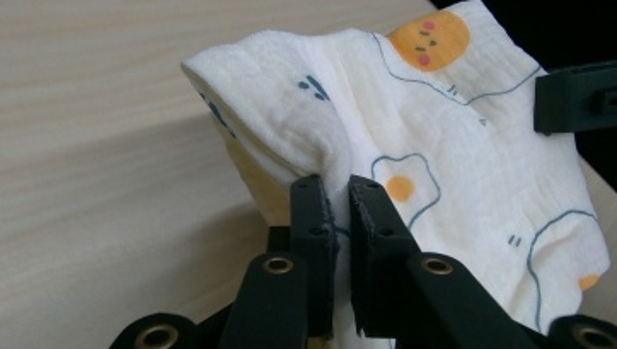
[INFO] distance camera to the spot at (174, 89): 22.0 cm
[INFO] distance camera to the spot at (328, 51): 14.0 cm
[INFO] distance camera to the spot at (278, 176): 11.4 cm
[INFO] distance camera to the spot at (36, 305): 14.0 cm
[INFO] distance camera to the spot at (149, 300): 15.5 cm
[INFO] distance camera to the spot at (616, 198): 33.1 cm
